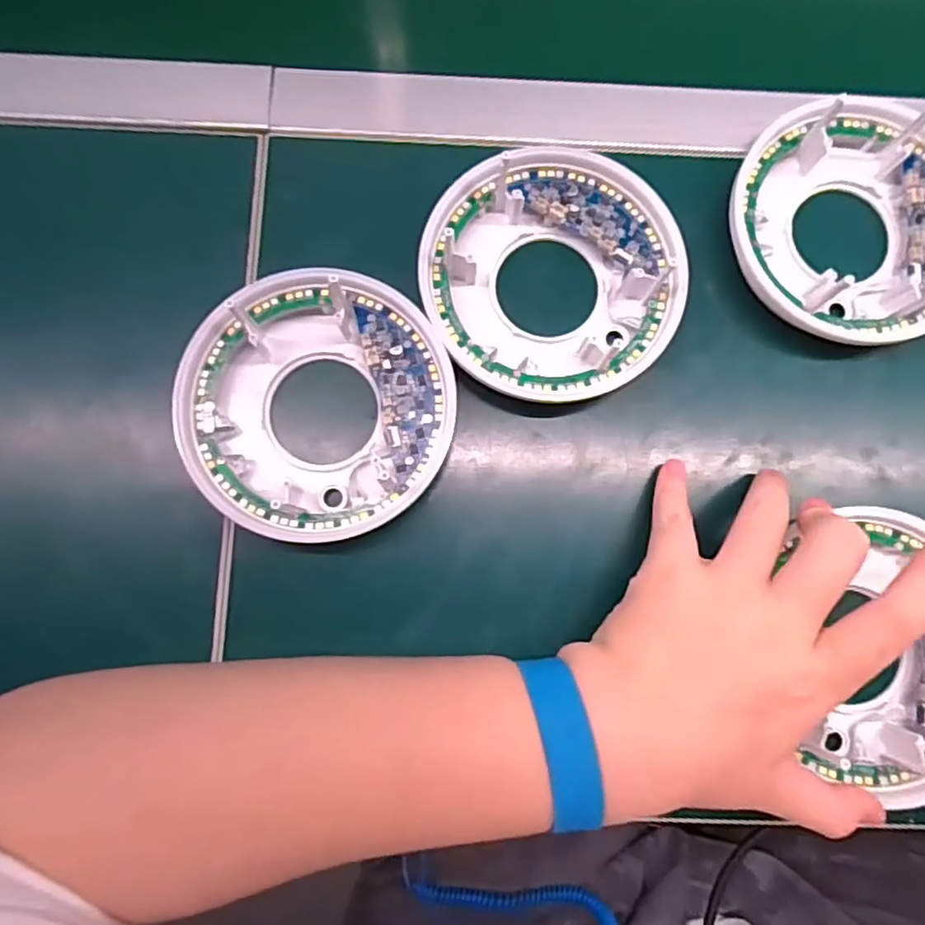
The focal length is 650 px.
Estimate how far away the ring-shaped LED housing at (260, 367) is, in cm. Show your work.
Endpoints: (171, 406), (456, 406)
Actual size ≈ 13.7 cm
Apparent size = 456 − 171 = 285 px
Depth = focal length × actual size ÷ apparent size = 650 × 13.7 ÷ 285 = 31.2 cm
